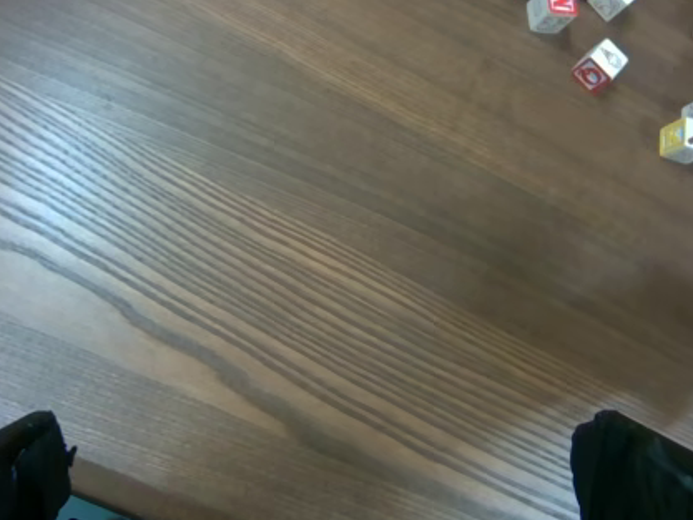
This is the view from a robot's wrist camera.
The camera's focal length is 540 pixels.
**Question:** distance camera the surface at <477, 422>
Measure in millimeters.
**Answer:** Close to 427 mm.

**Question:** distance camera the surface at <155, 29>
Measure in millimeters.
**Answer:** Close to 421 mm.

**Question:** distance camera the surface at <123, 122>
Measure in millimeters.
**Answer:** Close to 401 mm.

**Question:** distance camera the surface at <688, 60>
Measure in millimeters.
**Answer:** Close to 549 mm.

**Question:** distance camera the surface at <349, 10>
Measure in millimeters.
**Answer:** Close to 466 mm.

